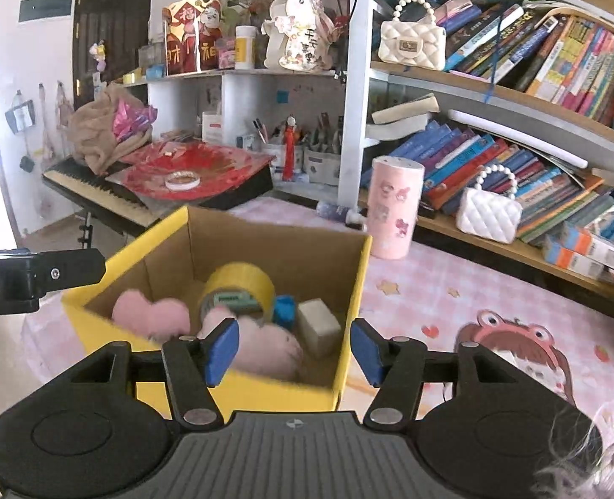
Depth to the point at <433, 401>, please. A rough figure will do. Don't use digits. Two hundred eighty-seven millimetres.
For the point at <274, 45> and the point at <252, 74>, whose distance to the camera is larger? The point at <252, 74>.
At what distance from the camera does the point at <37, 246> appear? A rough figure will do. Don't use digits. One thousand seven hundred eleven millimetres.
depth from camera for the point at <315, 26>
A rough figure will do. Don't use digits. Five hundred thirty-six millimetres.
